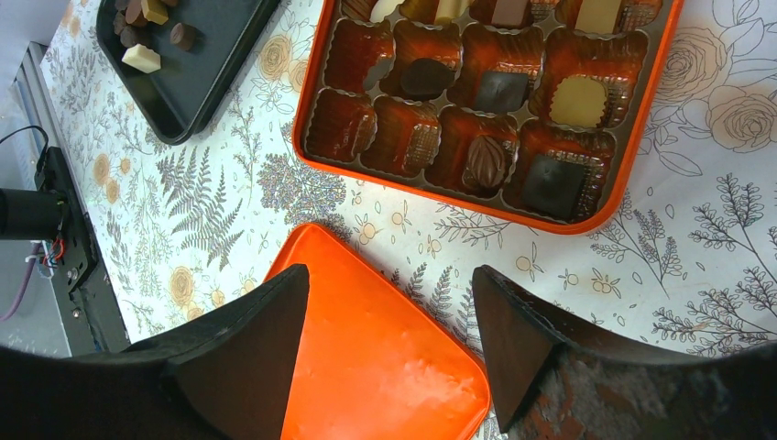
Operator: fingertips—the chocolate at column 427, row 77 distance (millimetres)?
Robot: Distance is 138 mm.
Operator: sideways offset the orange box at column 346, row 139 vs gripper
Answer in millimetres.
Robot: 30 mm left.
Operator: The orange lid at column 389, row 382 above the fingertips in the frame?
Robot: No.
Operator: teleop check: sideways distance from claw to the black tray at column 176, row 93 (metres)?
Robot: About 0.225 m left, I think.
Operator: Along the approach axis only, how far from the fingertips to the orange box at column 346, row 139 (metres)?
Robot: Still 0.134 m.
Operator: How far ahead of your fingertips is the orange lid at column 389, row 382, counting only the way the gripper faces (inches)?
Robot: The orange lid at column 389, row 382: 0.3 in.
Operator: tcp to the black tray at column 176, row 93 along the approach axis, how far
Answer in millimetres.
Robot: Something like 285 mm.
